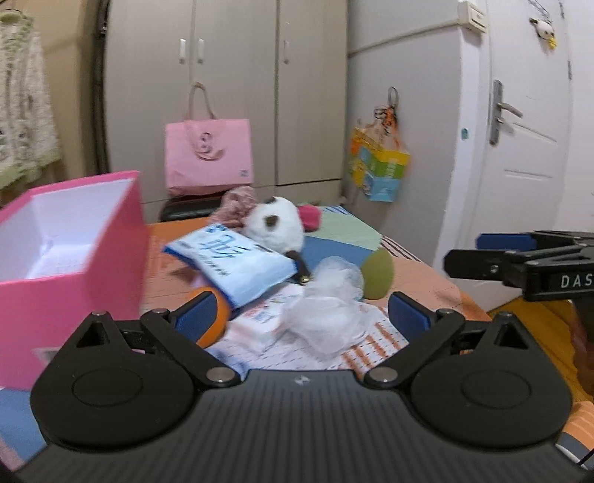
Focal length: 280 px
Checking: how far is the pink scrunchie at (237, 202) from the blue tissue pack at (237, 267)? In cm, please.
My estimate is 18.9 cm.
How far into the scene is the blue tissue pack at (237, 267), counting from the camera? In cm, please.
Close to 23.9 cm.
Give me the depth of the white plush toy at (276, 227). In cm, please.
It's about 31.9 cm away.
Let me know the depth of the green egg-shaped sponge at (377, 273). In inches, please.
10.9 in or so.
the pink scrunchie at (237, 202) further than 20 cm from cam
Yes.
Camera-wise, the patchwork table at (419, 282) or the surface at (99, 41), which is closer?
The nearer one is the patchwork table at (419, 282).
